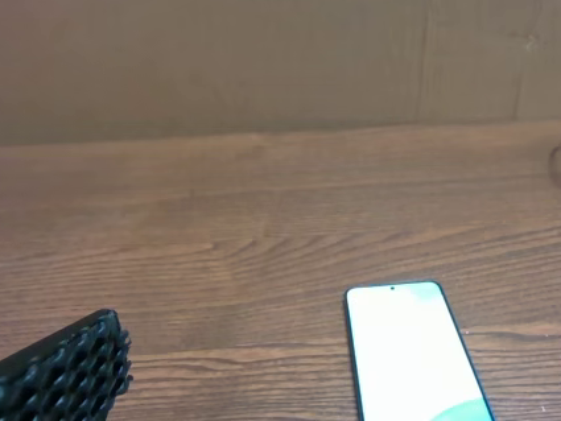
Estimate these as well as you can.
Input: Give me the side offset to the phone, measured from the fingertips.
Output: right 0.049 meters
Input: Compute the distance along the gripper's forward axis from the finger tips to the phone.
Output: approx. 0.111 meters
